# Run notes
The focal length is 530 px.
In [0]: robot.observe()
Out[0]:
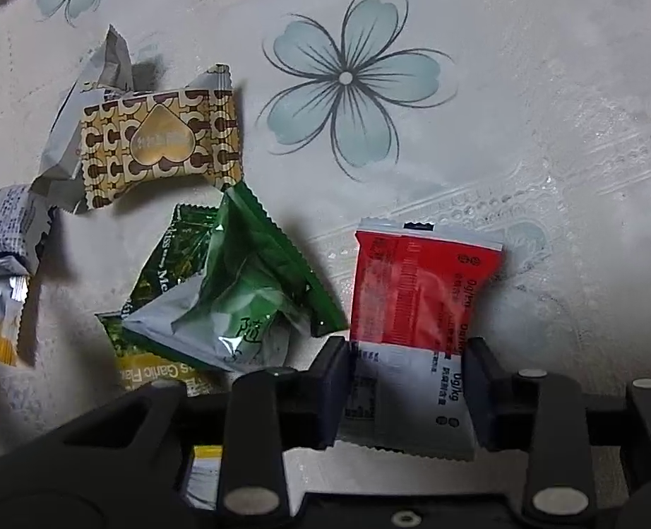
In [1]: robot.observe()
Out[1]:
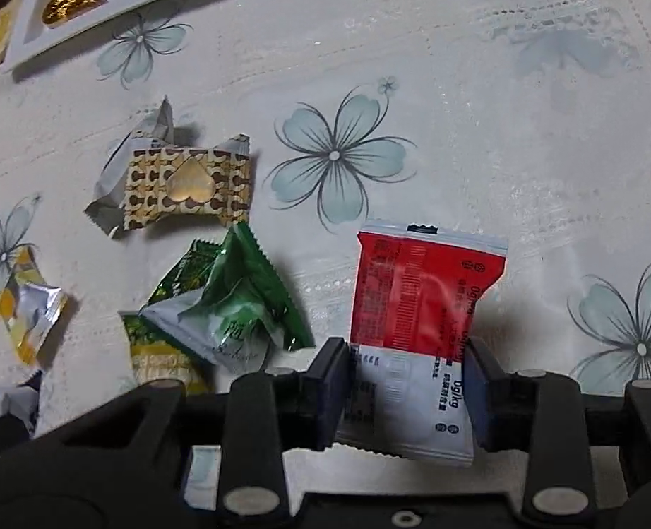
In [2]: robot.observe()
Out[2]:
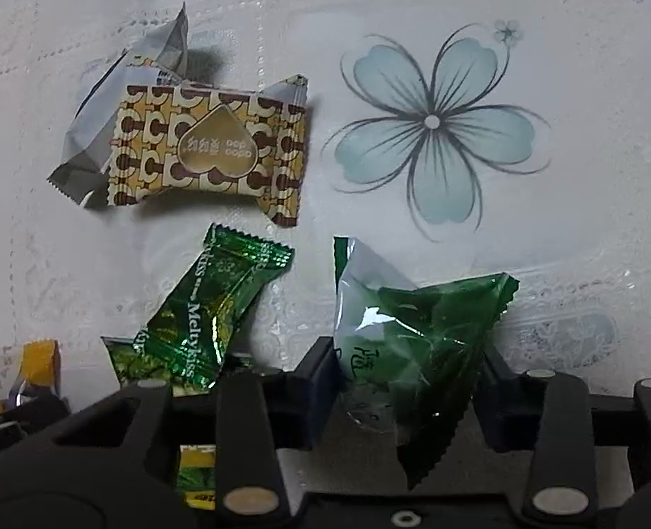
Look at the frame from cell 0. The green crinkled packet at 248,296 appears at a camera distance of one hundred seventy-seven millimetres.
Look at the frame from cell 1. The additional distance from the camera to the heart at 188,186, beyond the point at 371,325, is one hundred fifteen millimetres.
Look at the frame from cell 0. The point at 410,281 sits one hundred forty-five millimetres from the camera.
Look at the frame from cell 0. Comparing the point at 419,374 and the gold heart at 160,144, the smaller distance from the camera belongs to the point at 419,374.
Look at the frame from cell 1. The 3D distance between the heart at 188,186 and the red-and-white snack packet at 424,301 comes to one hundred sixty-one millimetres.
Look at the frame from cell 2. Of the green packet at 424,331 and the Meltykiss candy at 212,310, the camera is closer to the green packet.
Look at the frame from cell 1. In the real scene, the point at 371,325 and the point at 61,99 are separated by three hundred twenty-two millimetres, point to point.
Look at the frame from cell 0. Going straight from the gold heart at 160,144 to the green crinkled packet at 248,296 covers seventy millimetres.
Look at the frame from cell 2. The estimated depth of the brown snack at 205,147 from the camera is one hundred sixty-seven millimetres.
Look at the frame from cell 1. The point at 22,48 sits three hundred fifty-five millimetres from the camera.
